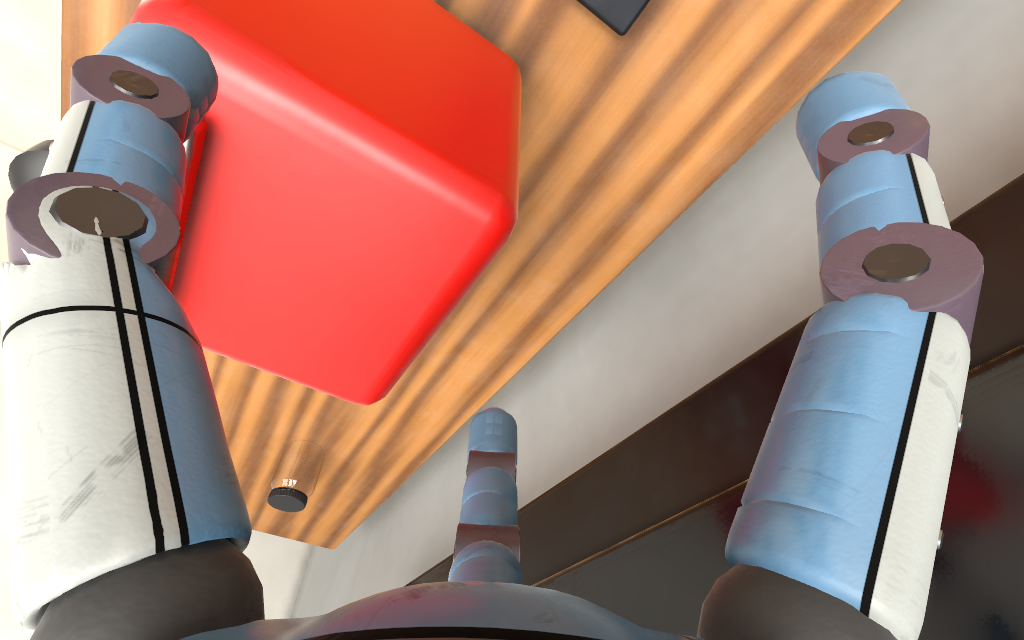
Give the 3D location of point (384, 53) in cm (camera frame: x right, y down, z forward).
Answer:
(-7.5, -15.8, 28.9)

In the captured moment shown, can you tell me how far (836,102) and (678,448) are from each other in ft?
1.09

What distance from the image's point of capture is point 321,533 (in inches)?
47.59

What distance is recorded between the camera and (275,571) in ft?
5.86

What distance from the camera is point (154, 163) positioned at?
0.08 metres

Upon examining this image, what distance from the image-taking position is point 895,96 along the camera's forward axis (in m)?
0.09

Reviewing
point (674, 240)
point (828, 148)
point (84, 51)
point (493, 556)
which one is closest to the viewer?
point (828, 148)

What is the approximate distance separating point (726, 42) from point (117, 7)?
55.0 centimetres

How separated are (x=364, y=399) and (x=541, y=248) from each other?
0.32 meters

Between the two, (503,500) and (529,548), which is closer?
(503,500)

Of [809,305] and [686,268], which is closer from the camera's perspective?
[809,305]

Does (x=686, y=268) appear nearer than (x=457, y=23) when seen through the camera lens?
No

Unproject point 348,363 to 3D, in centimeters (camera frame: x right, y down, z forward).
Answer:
(-11.3, 3.0, 33.9)

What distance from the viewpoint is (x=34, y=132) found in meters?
1.33

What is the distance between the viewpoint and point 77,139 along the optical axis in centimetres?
7.1

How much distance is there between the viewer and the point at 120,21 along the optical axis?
44.6 centimetres

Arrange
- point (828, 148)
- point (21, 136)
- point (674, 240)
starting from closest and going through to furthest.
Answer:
point (828, 148), point (674, 240), point (21, 136)

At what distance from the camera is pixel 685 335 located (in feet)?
1.97

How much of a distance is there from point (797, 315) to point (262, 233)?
1.529ft

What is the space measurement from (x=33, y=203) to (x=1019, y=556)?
31.3 centimetres

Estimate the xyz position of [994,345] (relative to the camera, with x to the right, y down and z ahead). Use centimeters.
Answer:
(24.0, 1.3, 24.3)

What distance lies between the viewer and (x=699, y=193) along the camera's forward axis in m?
0.55

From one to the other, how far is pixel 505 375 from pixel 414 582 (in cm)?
32.7
